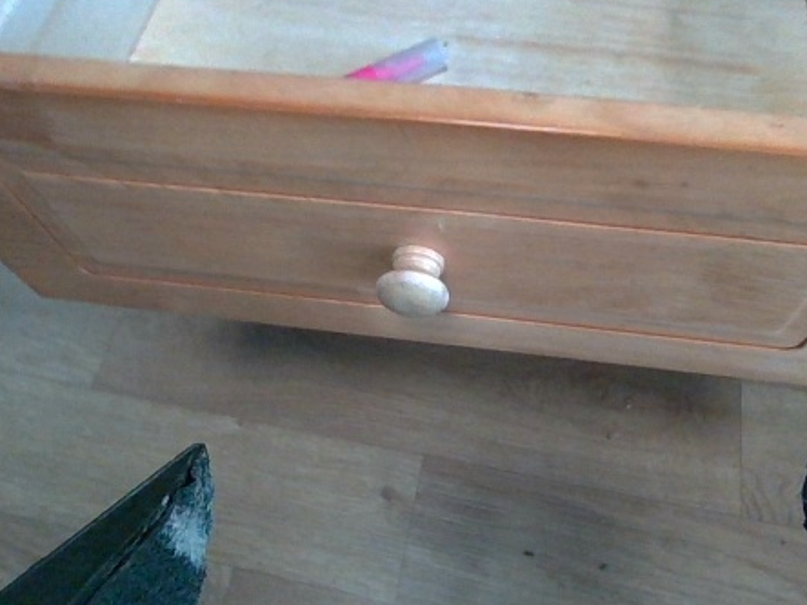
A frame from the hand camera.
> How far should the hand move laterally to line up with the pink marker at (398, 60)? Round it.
0.03 metres to the left.
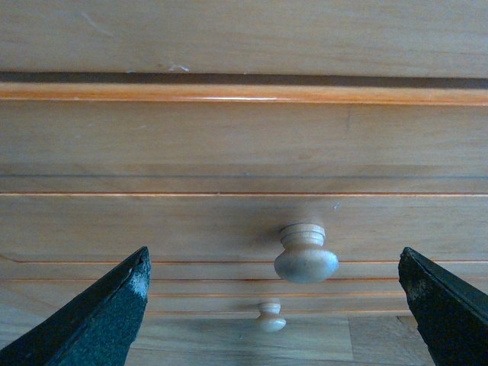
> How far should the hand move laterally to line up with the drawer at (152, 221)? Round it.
0.04 metres to the left.
